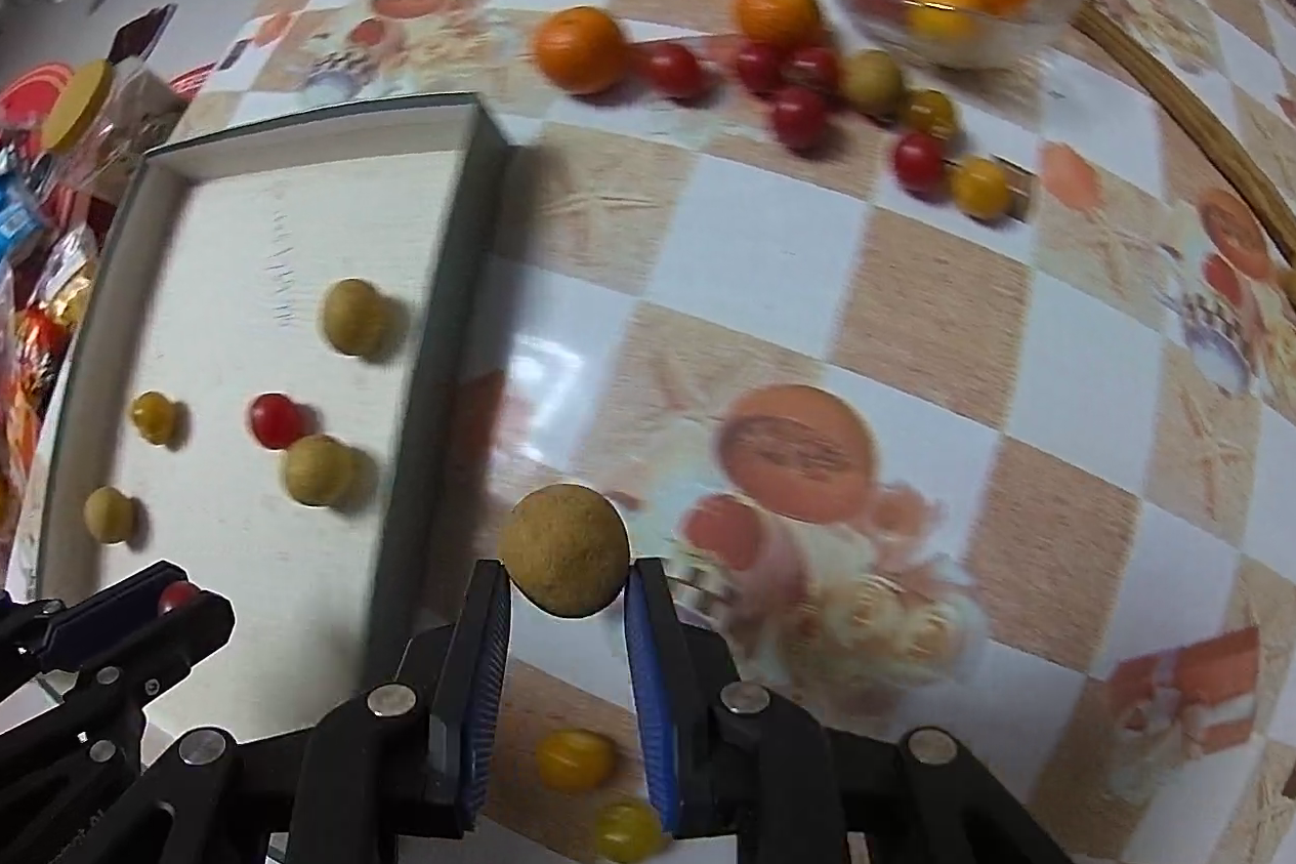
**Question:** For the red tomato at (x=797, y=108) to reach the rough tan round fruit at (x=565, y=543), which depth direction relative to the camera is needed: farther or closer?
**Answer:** closer

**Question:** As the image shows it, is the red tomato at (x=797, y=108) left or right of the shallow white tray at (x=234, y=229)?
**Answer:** right

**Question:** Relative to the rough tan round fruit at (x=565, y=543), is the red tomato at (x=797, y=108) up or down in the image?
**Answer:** up

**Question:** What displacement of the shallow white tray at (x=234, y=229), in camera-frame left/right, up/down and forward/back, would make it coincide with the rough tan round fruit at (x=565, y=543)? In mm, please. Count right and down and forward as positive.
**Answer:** (161, 116, -157)

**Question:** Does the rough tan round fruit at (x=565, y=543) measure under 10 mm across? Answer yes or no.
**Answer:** no

